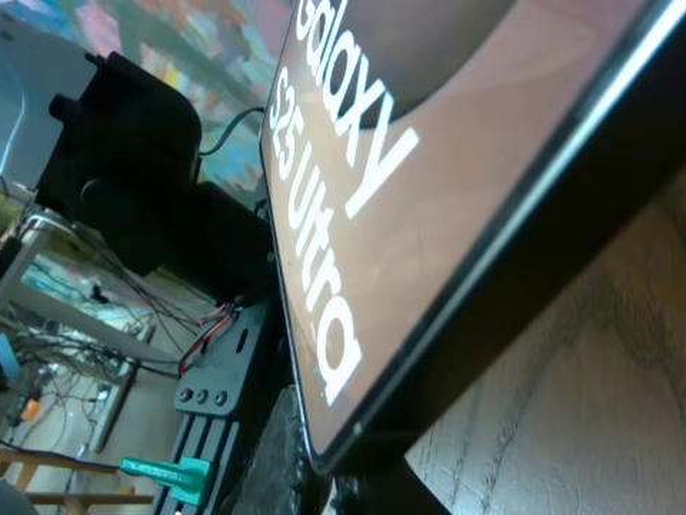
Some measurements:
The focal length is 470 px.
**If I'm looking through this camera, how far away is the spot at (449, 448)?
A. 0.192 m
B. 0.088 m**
A. 0.192 m

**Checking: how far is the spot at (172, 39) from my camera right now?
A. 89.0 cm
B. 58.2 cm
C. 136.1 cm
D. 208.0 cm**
A. 89.0 cm

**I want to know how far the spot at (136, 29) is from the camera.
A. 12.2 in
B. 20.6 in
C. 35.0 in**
C. 35.0 in

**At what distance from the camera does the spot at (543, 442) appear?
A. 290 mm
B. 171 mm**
B. 171 mm

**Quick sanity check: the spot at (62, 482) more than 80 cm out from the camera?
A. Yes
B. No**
A. Yes

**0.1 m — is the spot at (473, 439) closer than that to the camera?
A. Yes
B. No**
B. No

